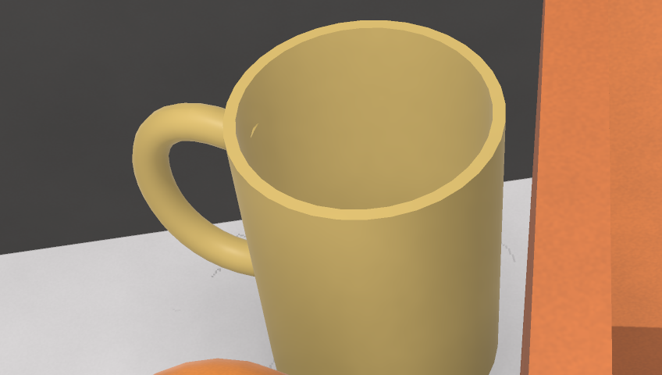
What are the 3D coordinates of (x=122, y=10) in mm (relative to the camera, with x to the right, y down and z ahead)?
(-75, -64, 411)

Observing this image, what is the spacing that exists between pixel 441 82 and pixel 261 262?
0.07 m

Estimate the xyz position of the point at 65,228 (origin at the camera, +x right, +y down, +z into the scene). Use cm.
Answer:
(-11.5, 1.8, 49.3)

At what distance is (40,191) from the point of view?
47.4 centimetres

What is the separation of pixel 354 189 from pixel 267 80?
0.193ft

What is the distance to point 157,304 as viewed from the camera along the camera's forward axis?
351mm

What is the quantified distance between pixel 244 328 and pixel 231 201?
15.5 centimetres

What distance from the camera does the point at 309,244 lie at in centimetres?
25.7

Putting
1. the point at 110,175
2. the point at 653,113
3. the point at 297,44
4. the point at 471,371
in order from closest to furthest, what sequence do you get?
1. the point at 653,113
2. the point at 297,44
3. the point at 471,371
4. the point at 110,175

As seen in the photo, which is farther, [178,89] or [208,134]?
[178,89]

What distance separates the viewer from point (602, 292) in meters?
0.13

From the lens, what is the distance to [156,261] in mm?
362

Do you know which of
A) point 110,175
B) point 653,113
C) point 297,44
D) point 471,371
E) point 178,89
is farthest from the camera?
point 110,175

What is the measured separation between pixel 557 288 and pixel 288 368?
0.611 feet

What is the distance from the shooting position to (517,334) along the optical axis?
33.2 cm

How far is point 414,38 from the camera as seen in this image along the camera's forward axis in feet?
0.94

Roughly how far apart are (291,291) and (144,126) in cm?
6.1

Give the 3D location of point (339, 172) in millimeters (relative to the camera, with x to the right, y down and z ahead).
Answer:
(2, -4, 326)

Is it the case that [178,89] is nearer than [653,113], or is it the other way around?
[653,113]

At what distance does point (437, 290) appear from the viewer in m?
0.27

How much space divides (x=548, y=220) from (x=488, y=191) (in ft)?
0.40

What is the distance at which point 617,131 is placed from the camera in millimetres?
215

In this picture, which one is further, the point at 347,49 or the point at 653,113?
the point at 347,49
